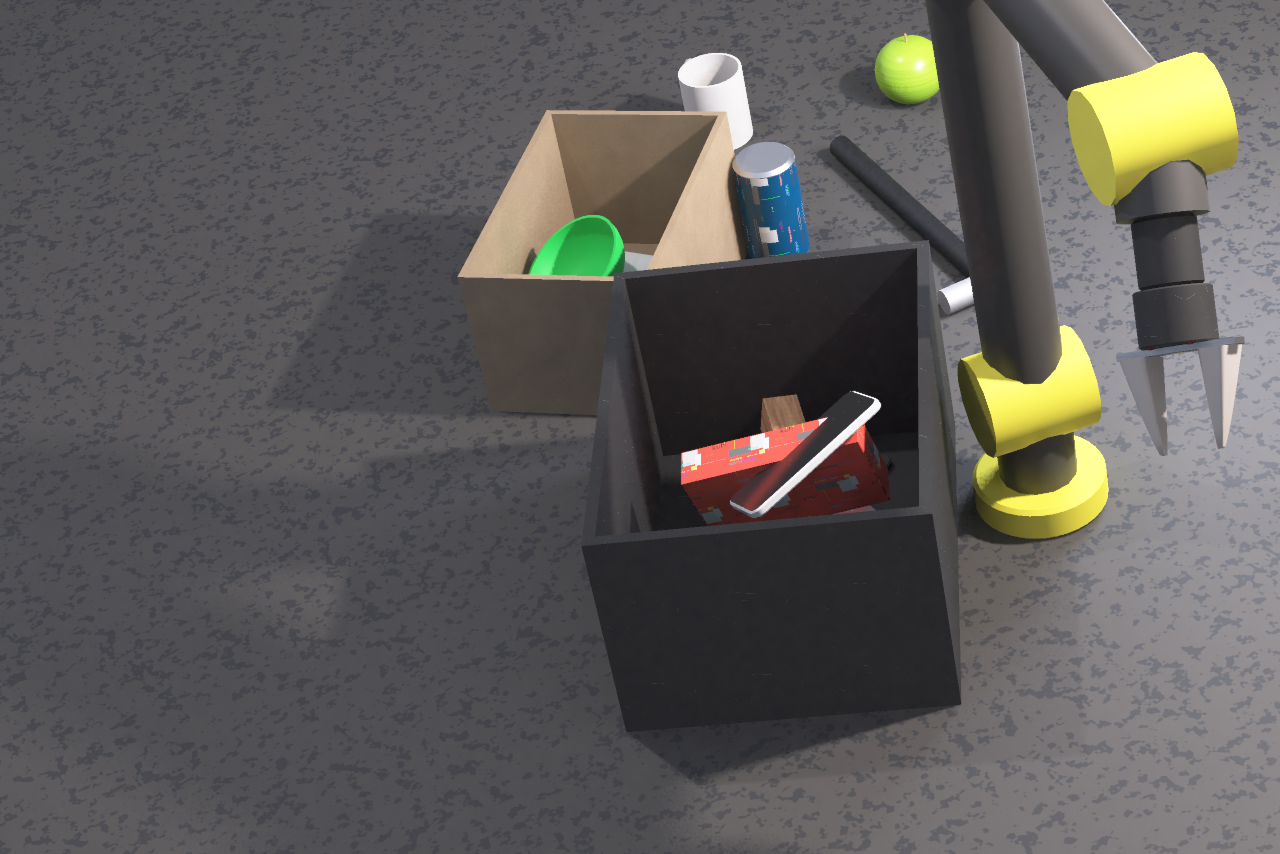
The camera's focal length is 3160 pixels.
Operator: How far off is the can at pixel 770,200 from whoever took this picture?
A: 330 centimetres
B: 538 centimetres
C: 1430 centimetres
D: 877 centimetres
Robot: A: 330 centimetres
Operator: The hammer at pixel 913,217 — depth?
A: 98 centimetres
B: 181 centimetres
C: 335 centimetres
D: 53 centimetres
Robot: C: 335 centimetres
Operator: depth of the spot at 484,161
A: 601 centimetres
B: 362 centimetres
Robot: B: 362 centimetres
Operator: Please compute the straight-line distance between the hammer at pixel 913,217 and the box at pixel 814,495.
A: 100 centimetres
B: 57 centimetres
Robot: B: 57 centimetres
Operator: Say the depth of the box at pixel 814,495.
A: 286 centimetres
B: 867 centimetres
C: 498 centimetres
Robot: A: 286 centimetres
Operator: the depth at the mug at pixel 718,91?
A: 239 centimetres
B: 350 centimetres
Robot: B: 350 centimetres
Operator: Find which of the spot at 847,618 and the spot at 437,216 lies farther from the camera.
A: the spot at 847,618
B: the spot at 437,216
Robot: B: the spot at 437,216
